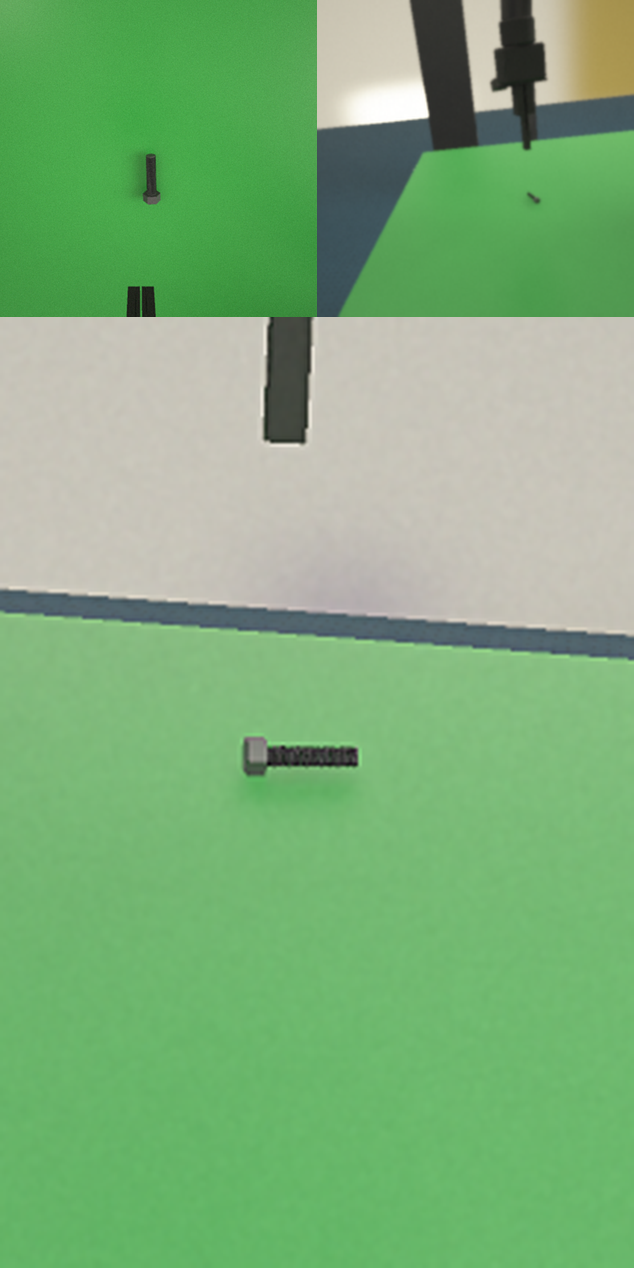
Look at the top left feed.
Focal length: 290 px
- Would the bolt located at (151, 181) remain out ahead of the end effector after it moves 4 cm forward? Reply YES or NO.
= YES
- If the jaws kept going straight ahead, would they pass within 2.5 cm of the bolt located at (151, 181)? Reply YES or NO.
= YES
